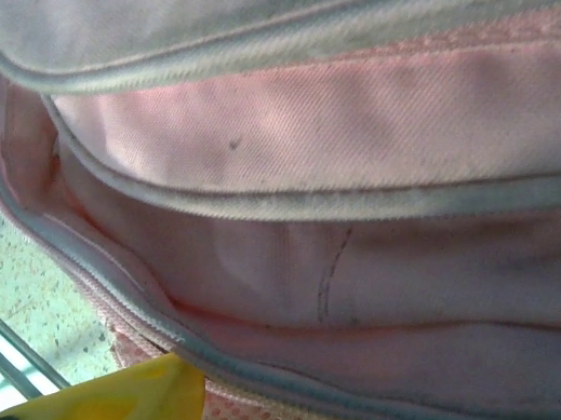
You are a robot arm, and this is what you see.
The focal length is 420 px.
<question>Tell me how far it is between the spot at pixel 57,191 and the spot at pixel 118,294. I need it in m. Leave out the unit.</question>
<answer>0.053</answer>
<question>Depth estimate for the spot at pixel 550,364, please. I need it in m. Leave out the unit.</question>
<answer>0.064</answer>
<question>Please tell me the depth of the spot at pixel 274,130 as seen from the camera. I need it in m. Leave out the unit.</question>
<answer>0.085</answer>
